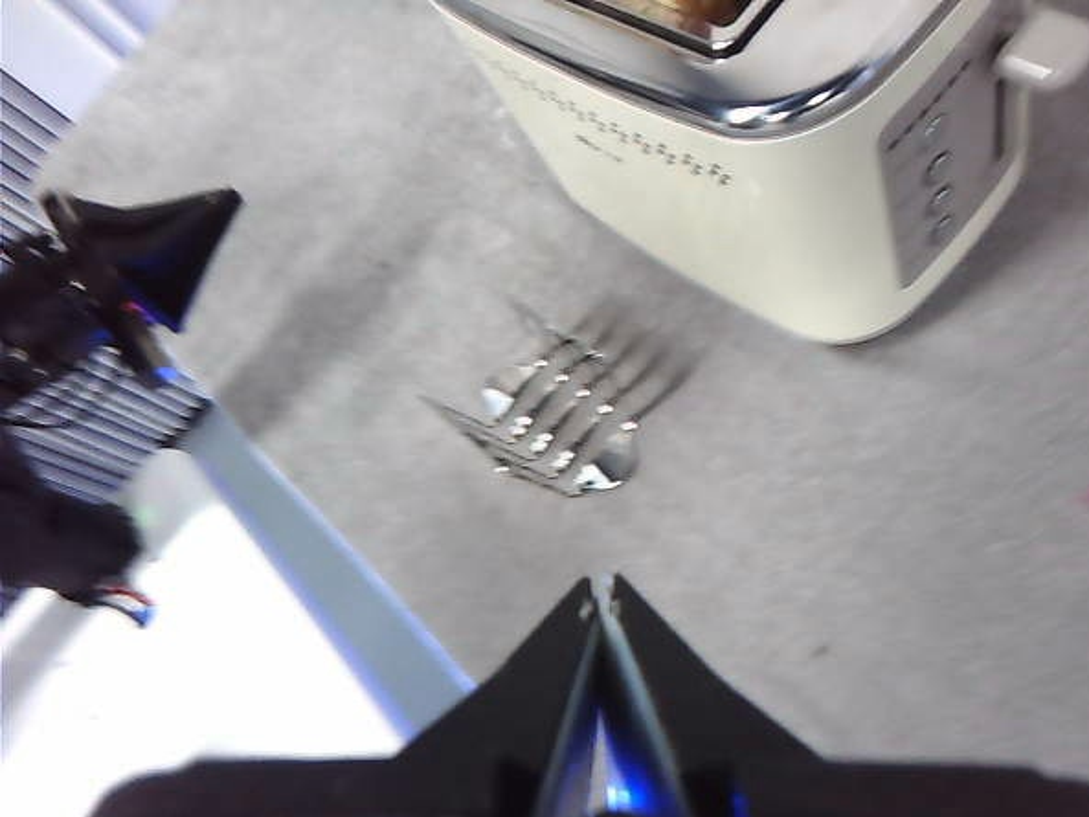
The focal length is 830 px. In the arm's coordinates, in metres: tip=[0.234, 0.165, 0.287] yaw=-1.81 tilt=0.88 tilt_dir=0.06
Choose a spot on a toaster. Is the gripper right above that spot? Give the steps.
Toaster: at (772, 149)
Spot straight below the gripper: (818, 778)
Gap right in the image ≈ 0.024 m, after correcting for the viewing angle (in raw pixels, the point is left of the landing spot)
Gap up in the image ≈ 0.186 m
Image right, in the arm's axes = (cos(yaw), sin(yaw)) = (cos(-1.81), sin(-1.81)) = (-0.237, -0.972)
Image up, in the arm's axes = (-sin(yaw), cos(yaw)) = (0.972, -0.237)
Move = gap right × image right + gap up × image up = 0.024 × (-0.237, -0.972) + 0.186 × (0.972, -0.237) = (0.175, -0.067) m
New position = tip + move = (0.234, 0.165) + (0.175, -0.067) = (0.409, 0.098) m
Distance to move = √(0.175² + (-0.067)²) = 0.187 m
Lined up (within 0.02 m)? 0.187 ≥ 0.02, so no
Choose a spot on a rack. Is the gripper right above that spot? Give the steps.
Rack: at (561, 414)
Spot straight below the gripper: (818, 778)
Gap right in the image ≈ -0.125 m
Gap up in the image ≈ 0.198 m
Image right, in the arm's axes = (cos(yaw), sin(yaw)) = (cos(-1.81), sin(-1.81)) = (-0.237, -0.972)
Image up, in the arm's axes = (-sin(yaw), cos(yaw)) = (0.972, -0.237)
Move = gap right × image right + gap up × image up = -0.125 × (-0.237, -0.972) + 0.198 × (0.972, -0.237) = (0.222, 0.075) m
New position = tip + move = (0.234, 0.165) + (0.222, 0.075) = (0.456, 0.240) m
Distance to move = √(0.222² + 0.075²) = 0.234 m
Lined up (within 0.02 m)? 0.234 ≥ 0.02, so no
